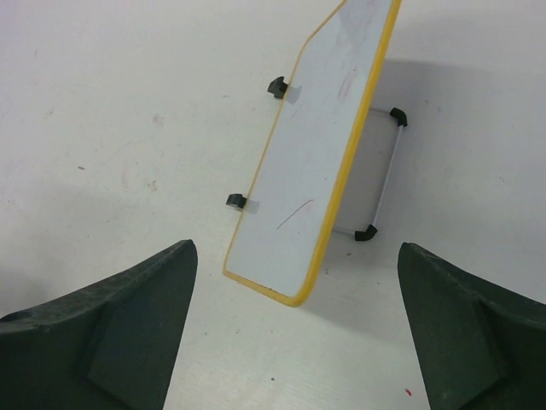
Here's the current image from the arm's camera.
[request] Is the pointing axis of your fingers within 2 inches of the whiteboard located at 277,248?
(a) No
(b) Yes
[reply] a
